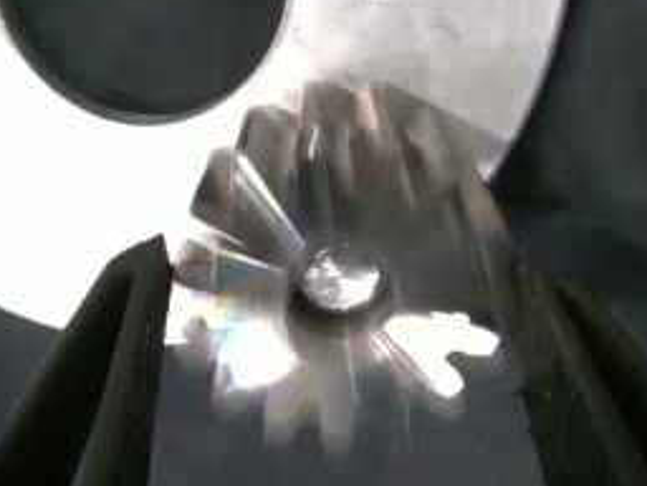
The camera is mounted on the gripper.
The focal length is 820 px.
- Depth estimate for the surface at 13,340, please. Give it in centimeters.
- 17.0 centimeters
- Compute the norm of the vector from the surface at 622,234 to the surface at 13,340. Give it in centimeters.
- 12.5 centimeters
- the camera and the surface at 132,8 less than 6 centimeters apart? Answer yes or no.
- no
